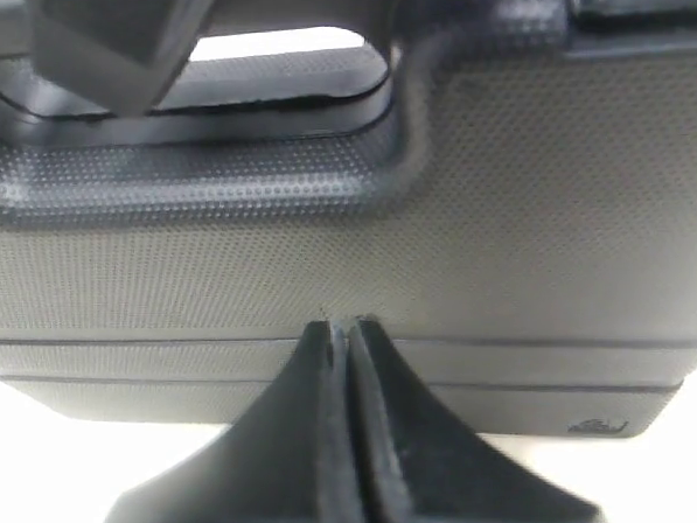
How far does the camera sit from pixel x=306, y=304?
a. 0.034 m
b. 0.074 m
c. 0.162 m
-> c.
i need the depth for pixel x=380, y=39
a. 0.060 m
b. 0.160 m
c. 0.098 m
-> c.
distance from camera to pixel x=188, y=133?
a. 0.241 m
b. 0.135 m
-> b.
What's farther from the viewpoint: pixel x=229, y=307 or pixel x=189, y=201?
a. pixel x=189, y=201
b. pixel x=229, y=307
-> b.
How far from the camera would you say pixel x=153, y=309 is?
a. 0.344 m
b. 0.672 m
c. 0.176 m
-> c.
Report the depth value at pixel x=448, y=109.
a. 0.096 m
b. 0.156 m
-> a.
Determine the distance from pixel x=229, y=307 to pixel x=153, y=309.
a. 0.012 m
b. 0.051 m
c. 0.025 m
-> c.
